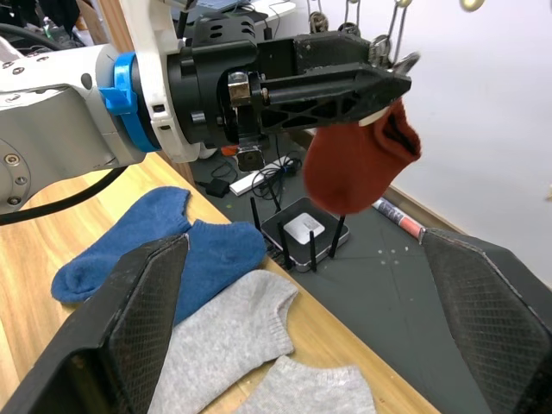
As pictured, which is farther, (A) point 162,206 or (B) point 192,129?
(A) point 162,206

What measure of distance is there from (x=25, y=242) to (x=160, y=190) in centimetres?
16.6

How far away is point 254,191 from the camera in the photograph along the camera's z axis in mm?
1272

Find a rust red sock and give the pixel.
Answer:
(358, 165)

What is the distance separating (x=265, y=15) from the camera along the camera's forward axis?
0.984m

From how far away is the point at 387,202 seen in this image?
1203 mm

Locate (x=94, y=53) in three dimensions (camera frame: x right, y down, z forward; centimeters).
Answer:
(-8.3, -6.9, 15.1)

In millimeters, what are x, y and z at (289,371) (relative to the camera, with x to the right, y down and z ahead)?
(10, 133, 266)

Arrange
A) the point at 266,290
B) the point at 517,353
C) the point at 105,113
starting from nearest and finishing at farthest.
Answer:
the point at 517,353 → the point at 105,113 → the point at 266,290

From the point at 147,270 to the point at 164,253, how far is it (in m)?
0.010

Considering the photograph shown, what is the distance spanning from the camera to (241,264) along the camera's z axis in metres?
0.335

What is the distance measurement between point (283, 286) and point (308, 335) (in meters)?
0.050

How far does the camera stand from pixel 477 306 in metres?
0.076

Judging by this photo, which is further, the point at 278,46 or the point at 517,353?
the point at 278,46

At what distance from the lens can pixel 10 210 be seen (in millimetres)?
158

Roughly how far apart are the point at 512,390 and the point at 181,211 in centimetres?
36.2

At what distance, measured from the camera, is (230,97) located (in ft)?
0.483

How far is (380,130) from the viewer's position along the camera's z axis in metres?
0.197
